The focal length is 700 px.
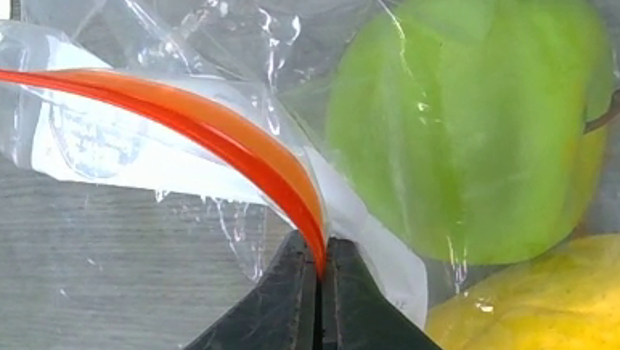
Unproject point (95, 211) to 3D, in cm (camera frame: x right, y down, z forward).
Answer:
(-9.0, 1.5, 29.7)

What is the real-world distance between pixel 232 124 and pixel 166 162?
0.029 metres

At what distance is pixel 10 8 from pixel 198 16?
9.8 centimetres

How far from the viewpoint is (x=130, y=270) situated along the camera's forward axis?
0.958 ft

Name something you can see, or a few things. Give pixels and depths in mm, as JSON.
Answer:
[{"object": "green apple", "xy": [466, 111], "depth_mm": 170}]

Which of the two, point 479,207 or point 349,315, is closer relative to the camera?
point 349,315

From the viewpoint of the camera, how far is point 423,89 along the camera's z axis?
174mm

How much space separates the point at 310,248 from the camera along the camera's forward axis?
123mm

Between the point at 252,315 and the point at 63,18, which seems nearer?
the point at 252,315

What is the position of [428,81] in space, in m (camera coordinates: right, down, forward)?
(0.030, -0.023, 0.173)

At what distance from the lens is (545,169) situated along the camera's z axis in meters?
0.168

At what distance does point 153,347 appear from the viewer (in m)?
0.290

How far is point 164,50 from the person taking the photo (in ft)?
0.870

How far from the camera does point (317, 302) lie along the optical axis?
0.358 ft

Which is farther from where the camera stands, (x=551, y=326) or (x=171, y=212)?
(x=171, y=212)

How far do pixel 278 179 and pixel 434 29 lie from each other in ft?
0.251

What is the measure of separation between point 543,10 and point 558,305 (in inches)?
2.96

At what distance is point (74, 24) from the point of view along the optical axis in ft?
0.926
